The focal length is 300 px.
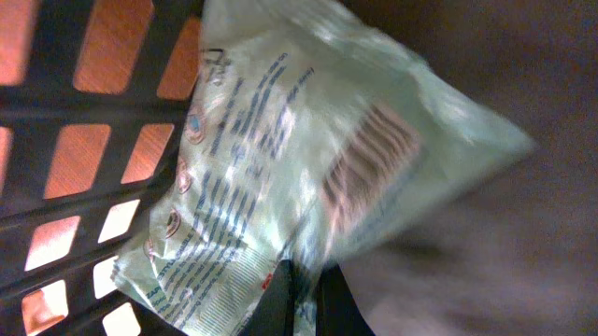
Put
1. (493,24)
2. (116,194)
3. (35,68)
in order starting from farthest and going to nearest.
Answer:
(116,194) > (493,24) > (35,68)

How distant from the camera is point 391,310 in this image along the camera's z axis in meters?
0.12

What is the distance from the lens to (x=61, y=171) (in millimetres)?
85

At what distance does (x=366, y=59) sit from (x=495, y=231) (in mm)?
69

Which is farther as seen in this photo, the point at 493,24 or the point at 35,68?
the point at 493,24

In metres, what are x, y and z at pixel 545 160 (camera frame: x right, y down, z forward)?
(0.071, -0.002, 0.086)

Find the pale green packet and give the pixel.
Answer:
(308, 168)

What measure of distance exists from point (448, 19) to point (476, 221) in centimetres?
6.3

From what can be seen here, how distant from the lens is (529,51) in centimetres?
8.3

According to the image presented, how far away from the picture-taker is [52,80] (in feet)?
0.22

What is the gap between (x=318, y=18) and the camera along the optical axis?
7.4 cm

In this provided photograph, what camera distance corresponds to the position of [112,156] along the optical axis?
9.6cm

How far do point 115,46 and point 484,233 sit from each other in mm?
118

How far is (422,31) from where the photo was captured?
9.1cm

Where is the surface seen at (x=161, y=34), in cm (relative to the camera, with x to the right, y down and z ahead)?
(-3.7, -3.6, 8.1)

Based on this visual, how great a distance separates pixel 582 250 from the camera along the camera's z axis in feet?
0.29

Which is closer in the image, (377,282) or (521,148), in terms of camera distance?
(521,148)

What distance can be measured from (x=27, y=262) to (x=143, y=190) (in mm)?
41
